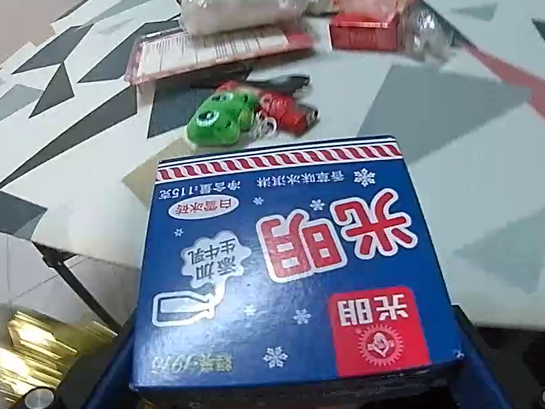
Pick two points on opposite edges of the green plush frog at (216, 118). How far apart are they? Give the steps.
Physical size ≈ 4.0 cm
Endpoints: (191, 118), (254, 118)
Apparent size = 254 - 191 = 63 px
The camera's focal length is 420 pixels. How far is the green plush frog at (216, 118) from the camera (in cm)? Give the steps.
Distance = focal length * physical size / apparent size = 420 * 4.0 / 63 = 26.7 cm
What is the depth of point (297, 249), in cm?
11.1
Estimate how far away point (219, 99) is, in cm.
26.3
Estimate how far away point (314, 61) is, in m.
0.325
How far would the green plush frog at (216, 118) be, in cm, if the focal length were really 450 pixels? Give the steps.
Distance = focal length * physical size / apparent size = 450 * 4.0 / 63 = 28.6 cm
